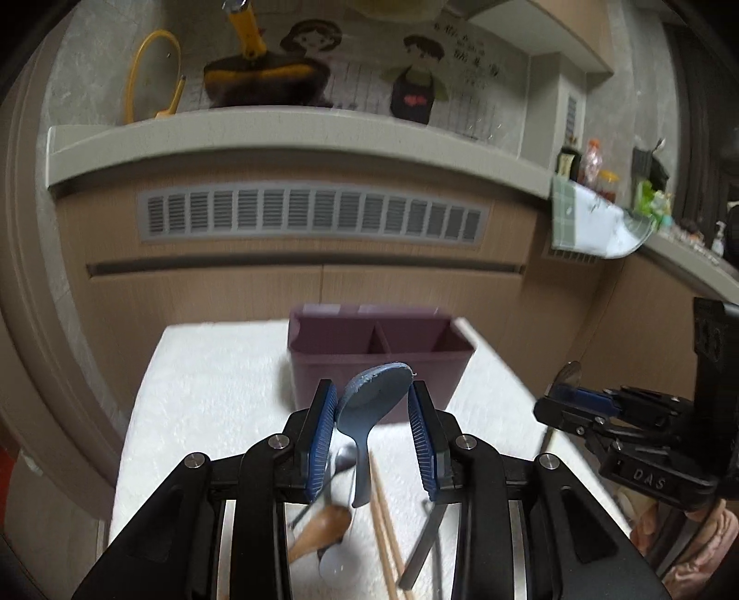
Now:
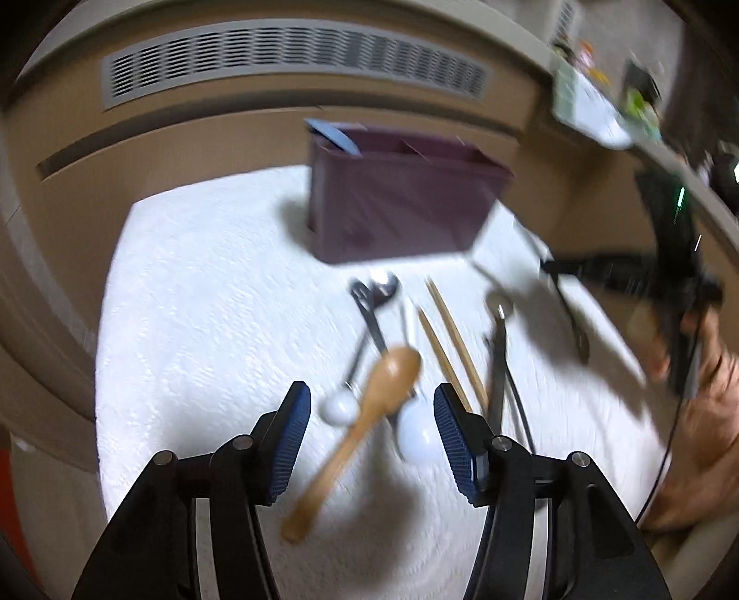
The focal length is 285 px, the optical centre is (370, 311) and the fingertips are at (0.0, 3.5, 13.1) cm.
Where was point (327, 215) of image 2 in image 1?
[299, 397]
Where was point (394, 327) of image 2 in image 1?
[343, 490]
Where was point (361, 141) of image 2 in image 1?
[331, 333]
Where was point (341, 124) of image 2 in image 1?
[320, 308]
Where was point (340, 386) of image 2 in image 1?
[289, 524]
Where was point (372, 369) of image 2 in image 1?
[312, 518]
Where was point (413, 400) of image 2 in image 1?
[337, 544]
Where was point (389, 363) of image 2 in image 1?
[323, 518]
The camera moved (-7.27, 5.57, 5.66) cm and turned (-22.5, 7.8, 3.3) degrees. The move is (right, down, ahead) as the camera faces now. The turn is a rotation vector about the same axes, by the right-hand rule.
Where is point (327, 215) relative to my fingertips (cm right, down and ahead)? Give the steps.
Same point in image 1: (299, 397)
Lens distortion: too large to triangulate
Depth by eye: about 20.9 cm
Right of the camera: about -3.3 cm
Down from the camera: about -7.4 cm
Offset = (right, down, depth) - fingertips = (-3.3, -7.4, 20.9) - (0.0, 3.5, 13.1) = (-3.3, -10.9, 7.8) cm
Between the fingers? no
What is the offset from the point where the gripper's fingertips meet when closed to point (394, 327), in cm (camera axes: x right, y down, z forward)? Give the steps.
Same point in image 1: (343, 490)
Lens distortion: significant, but it mostly cancels in the depth
With the camera's turn undone = (343, 490) rotated by (22.5, -7.8, -3.3) degrees = (316, 363)
Parallax in x = 316 - 394 = -78 px
Pixels from centre = 316 - 370 = -54 px
Depth = (focal length * move right - pixels from centre * move ahead) / parallax = (285 * (-7.27) - (-54) * 5.66) / (-78) = (-2071.95 - (-305.64)) / (-78) = -1766.31 / (-78) = 22.6 cm
Right of the camera = (x - centre x) * depth / focal length = (394 - 370) * 22.6 / 285 = 1.9 cm
Down from the camera = (y - centre y) * depth / focal length = (327 - 311) * 22.6 / 285 = 1.3 cm
Offset = (right, down, depth) - fingertips = (1.9, 1.3, 22.6) - (0.0, 3.5, 13.1) = (1.9, -2.2, 9.5) cm
Between the fingers? no
